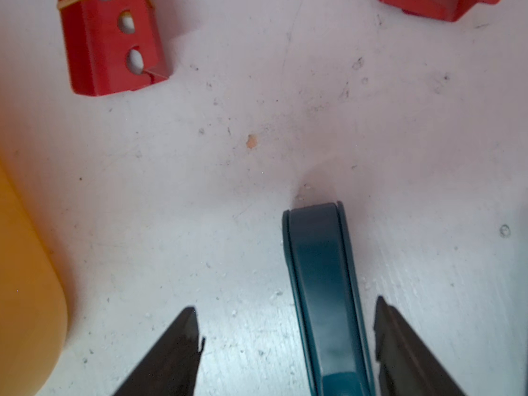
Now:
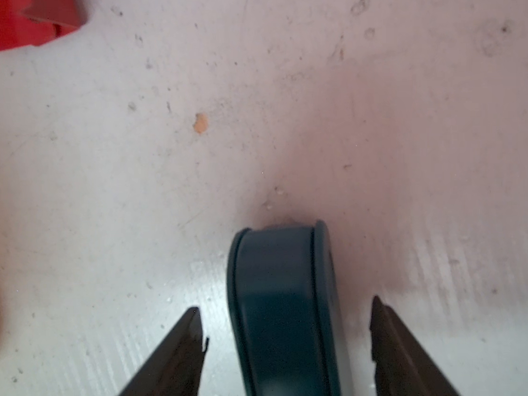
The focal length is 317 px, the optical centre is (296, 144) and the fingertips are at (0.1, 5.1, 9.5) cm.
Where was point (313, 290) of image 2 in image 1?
[342, 240]
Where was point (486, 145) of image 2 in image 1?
[441, 149]
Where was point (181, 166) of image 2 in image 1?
[236, 172]
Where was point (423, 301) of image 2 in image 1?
[410, 259]
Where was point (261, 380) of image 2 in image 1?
[309, 304]
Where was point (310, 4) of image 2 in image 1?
[326, 63]
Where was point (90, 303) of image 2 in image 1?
[159, 285]
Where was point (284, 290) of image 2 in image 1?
[322, 239]
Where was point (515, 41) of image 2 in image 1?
[452, 85]
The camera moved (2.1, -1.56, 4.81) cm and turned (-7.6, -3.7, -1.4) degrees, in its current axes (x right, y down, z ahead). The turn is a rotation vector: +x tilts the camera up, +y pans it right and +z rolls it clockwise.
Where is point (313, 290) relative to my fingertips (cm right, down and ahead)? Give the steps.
Same point in image 1: (342, 240)
Lens distortion: small
With the camera's turn undone = (342, 240) rotated by (7.6, 3.7, 1.4) degrees = (360, 198)
Disparity in y = 198 - 290 = -92 px
Pixels from centre = 198 - 144 = 54 px
Depth = (focal length · move down - pixels from centre · move ahead) / disparity = (317 · (-1.56) - 54 · 4.81) / (-92) = (-494.52 - 259.74) / (-92) = -754.26 / (-92) = 8.2 cm
Right of the camera ≈ 0.5 cm
Down from the camera ≈ 3.5 cm
From the fingertips = (right, down, depth) - fingertips = (0.5, 3.5, 8.2) - (0.1, 5.1, 9.5) = (0.4, -1.6, -1.3) cm
Between the fingers? no
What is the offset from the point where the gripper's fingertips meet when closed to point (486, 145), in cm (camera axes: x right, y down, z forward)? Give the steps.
Same point in image 1: (441, 149)
Lens distortion: small
With the camera's turn undone = (441, 149) rotated by (7.6, 3.7, 1.4) degrees = (468, 110)
Disparity in y = 110 - 145 = -35 px
Pixels from centre = 110 - 144 = -34 px
Depth = (focal length · move down - pixels from centre · move ahead) / disparity = (317 · (-1.56) - (-34) · 4.81) / (-35) = (-494.52 - (-163.54)) / (-35) = -330.98 / (-35) = 9.5 cm
Right of the camera = (x - centre x) · depth / focal length = (486 - 296) · 9.5 / 317 = 5.7 cm
Down from the camera = (y - centre y) · depth / focal length = (145 - 144) · 9.5 / 317 = 0.0 cm
From the fingertips = (right, down, depth) - fingertips = (5.7, 0.0, 9.5) - (0.1, 5.1, 9.5) = (5.6, -5.1, 0.0) cm
Between the fingers? no
